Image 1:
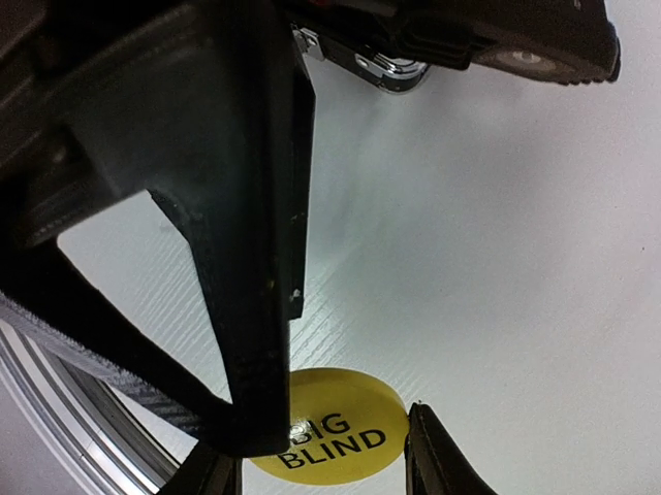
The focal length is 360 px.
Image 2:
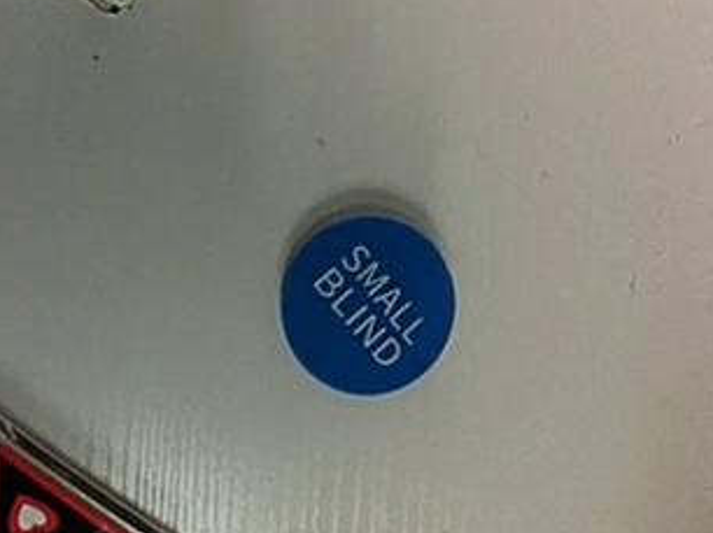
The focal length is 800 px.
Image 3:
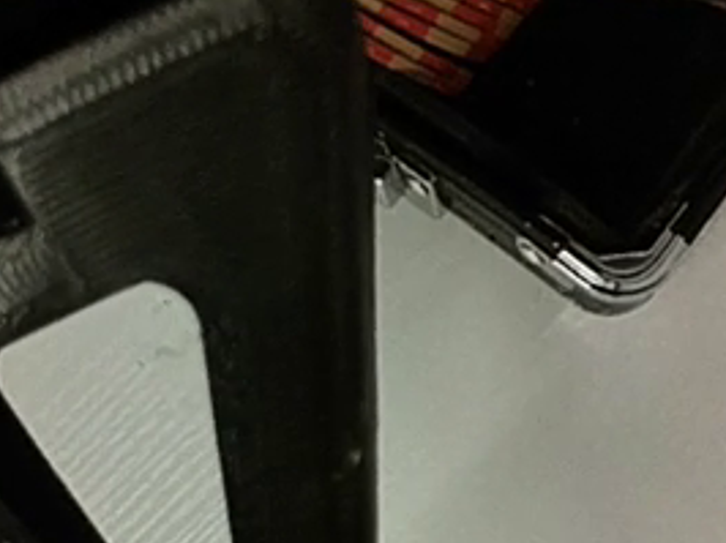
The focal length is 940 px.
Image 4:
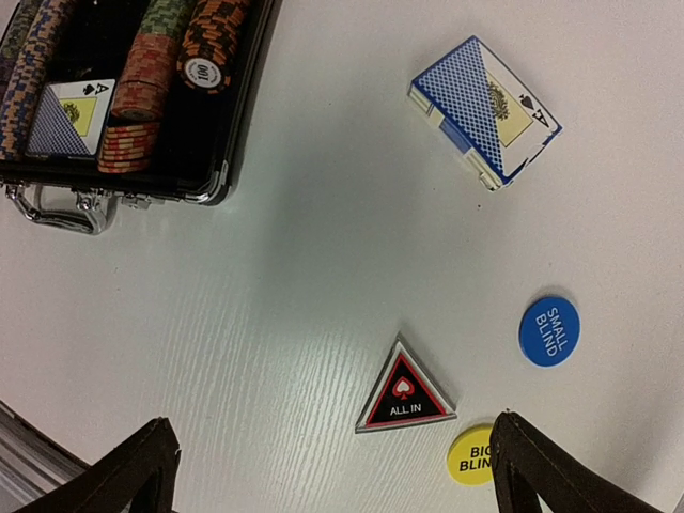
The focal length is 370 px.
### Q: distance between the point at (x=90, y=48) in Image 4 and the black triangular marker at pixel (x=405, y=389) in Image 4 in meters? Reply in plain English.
0.379 m

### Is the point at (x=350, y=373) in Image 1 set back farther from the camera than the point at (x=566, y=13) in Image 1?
yep

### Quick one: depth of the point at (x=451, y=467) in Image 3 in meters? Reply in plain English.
It's roughly 0.205 m from the lens.

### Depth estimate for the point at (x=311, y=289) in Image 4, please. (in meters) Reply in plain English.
Approximately 0.237 m.

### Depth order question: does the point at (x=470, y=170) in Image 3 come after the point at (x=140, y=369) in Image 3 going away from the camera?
nope

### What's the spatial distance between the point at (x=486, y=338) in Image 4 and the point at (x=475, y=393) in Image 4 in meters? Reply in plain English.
I get 0.040 m.

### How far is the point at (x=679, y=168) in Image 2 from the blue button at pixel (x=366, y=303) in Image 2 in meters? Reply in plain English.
Looks like 0.117 m.

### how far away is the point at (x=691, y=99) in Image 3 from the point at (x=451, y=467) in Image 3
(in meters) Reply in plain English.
My estimate is 0.096 m.

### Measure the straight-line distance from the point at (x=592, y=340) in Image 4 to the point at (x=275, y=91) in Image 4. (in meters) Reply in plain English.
Around 0.297 m.

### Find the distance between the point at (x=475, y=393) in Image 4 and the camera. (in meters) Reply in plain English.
Estimated at 0.231 m.

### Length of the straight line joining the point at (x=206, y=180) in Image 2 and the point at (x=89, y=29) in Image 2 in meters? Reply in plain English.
My estimate is 0.054 m.

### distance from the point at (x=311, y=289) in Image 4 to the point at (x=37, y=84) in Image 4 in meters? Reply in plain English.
Straight line: 0.294 m.

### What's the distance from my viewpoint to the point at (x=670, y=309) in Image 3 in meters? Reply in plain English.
I'd estimate 0.204 m.

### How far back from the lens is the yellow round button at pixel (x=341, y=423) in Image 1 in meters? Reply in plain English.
Its depth is about 0.088 m.

